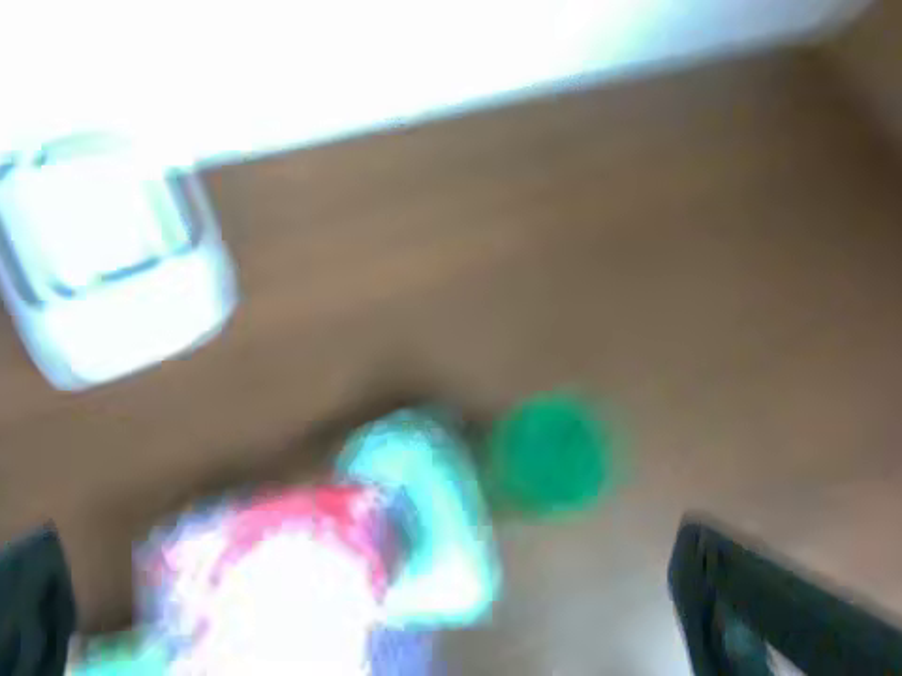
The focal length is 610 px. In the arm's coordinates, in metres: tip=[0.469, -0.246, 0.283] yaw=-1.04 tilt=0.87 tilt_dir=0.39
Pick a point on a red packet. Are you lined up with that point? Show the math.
Red packet: pixel (279, 562)
Where the gripper would land if lowered vertically: (295, 583)
Gap right in the image ~ -0.008 m
Gap up in the image ~ 0.010 m
Image right, in the arm's axes = (cos(yaw), sin(yaw)) = (cos(-1.04), sin(-1.04)) = (0.506, -0.862)
Image up, in the arm's axes = (-sin(yaw), cos(yaw)) = (0.862, 0.506)
Move = gap right * image right + gap up * image up = -0.008 * (0.506, -0.862) + 0.010 * (0.862, 0.506) = (0.005, 0.012) m
Goal = tip + move = (0.469, -0.246) + (0.005, 0.012) = (0.474, -0.234) m
Distance to move = sqrt(0.005**2 + 0.012**2) = 0.013 m
Lined up (within 0.02 m)? 0.013 < 0.02, so yes
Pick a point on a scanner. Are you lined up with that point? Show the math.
Scanner: pixel (109, 273)
Where the gripper would land if lowered vertically: (295, 583)
Gap right in the image ~ -0.115 m
Gap up in the image ~ 0.160 m
Image right, in the arm's axes = (cos(yaw), sin(yaw)) = (cos(-1.04), sin(-1.04)) = (0.506, -0.862)
Image up, in the arm's axes = (-sin(yaw), cos(yaw)) = (0.862, 0.506)
Move = gap right * image right + gap up * image up = -0.115 * (0.506, -0.862) + 0.160 * (0.862, 0.506) = (0.080, 0.180) m
Goal = tip + move = (0.469, -0.246) + (0.080, 0.180) = (0.549, -0.066) m
Distance to move = sqrt(0.080**2 + 0.180**2) = 0.197 m
Lined up (within 0.02 m)? 0.197 >= 0.02, so no
